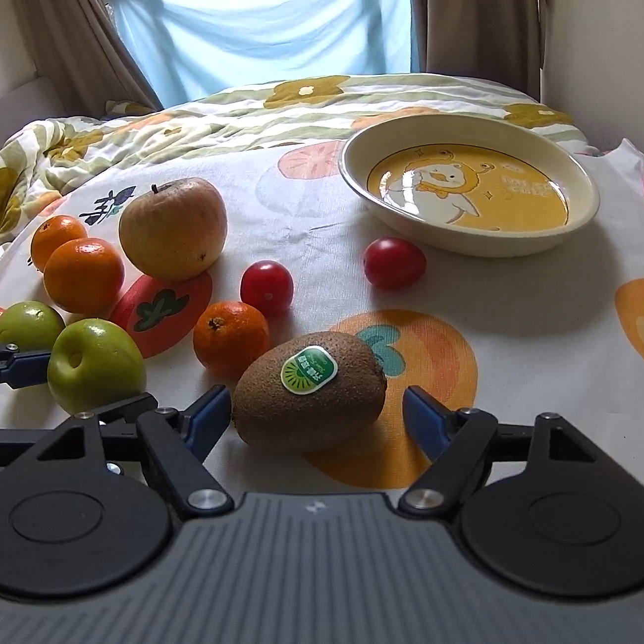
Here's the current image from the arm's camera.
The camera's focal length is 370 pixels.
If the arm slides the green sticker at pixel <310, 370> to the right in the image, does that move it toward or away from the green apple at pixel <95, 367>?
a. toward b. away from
b
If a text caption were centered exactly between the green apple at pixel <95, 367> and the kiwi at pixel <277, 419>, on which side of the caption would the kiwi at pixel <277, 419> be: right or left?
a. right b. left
a
